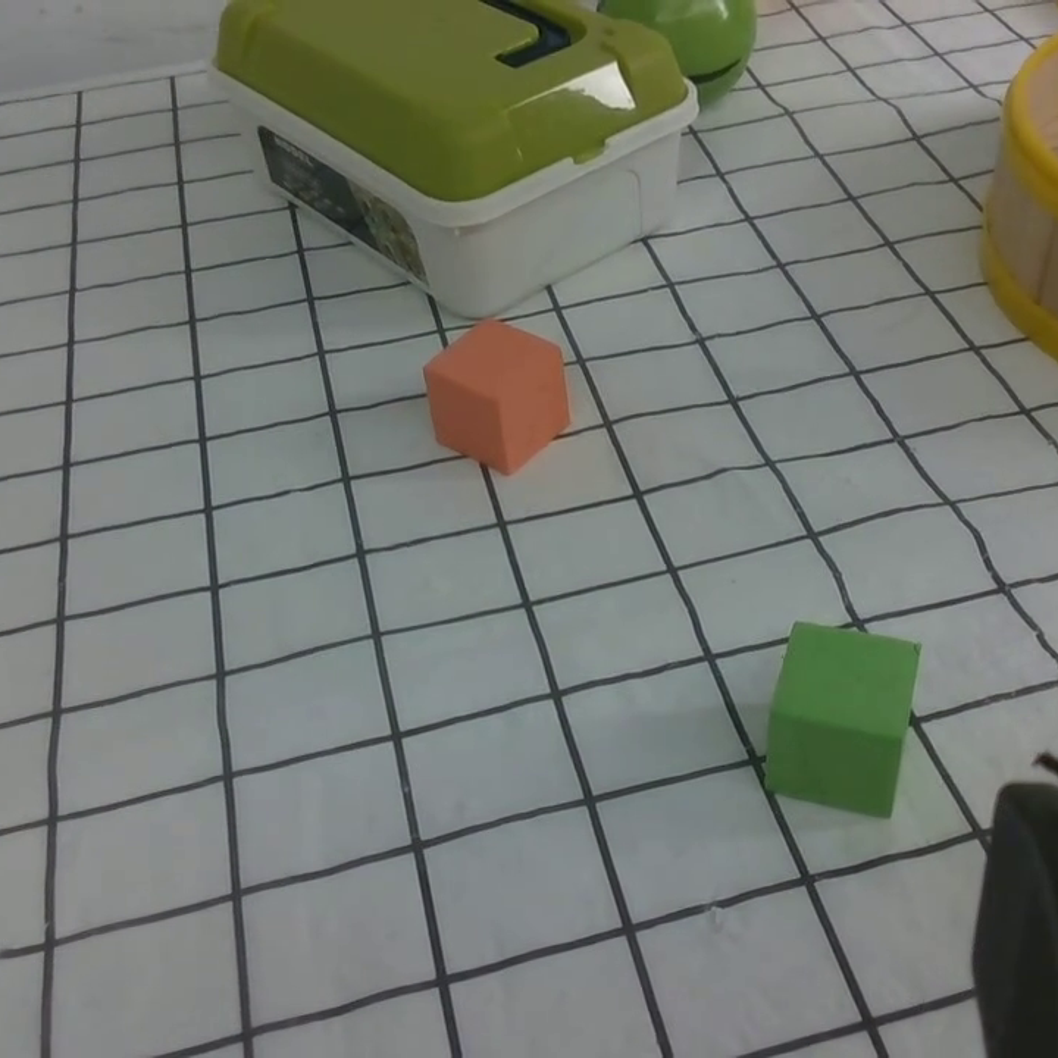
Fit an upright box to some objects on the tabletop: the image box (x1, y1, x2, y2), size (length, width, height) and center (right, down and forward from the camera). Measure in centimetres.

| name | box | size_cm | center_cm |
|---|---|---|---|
| green cube | [766, 622, 920, 817] | [3.4, 3.4, 3.4] | [8.3, 5.4, 35.2] |

